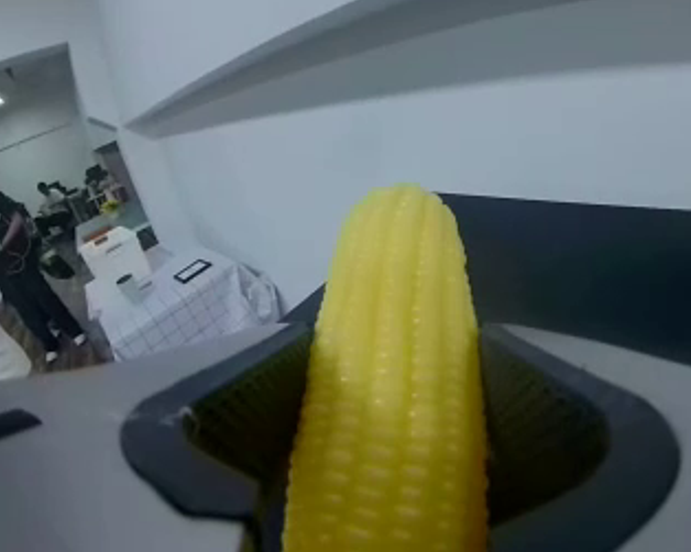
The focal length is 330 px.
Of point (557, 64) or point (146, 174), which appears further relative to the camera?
point (146, 174)

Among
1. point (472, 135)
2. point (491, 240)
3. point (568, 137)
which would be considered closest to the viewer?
point (491, 240)

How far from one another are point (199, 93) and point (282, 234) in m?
0.608

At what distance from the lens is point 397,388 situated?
10.7 cm

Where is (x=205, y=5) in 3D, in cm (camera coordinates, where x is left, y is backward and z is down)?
(31.0, -51.0, -51.7)

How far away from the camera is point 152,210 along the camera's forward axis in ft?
6.818

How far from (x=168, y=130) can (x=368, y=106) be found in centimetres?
140.8

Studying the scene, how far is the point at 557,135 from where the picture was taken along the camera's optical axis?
38.1 centimetres

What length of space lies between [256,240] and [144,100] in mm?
717

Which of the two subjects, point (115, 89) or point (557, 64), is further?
point (115, 89)

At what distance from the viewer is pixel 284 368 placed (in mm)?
108

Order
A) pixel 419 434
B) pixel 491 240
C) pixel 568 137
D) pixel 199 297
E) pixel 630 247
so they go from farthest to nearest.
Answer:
pixel 199 297 → pixel 568 137 → pixel 491 240 → pixel 630 247 → pixel 419 434

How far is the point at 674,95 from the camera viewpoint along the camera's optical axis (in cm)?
24.4

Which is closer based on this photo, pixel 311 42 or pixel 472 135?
pixel 472 135

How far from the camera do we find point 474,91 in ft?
1.383

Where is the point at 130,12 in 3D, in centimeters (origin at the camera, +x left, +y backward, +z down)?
(79.7, -82.8, -83.2)

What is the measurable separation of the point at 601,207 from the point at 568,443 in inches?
9.51

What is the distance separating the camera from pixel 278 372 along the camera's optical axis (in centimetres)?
10.5

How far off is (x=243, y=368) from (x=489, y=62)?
48.7cm

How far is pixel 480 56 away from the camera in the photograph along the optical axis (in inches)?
14.85

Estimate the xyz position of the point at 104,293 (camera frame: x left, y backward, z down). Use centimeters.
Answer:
(108.6, -142.7, 13.9)

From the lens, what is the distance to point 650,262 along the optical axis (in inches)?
6.95
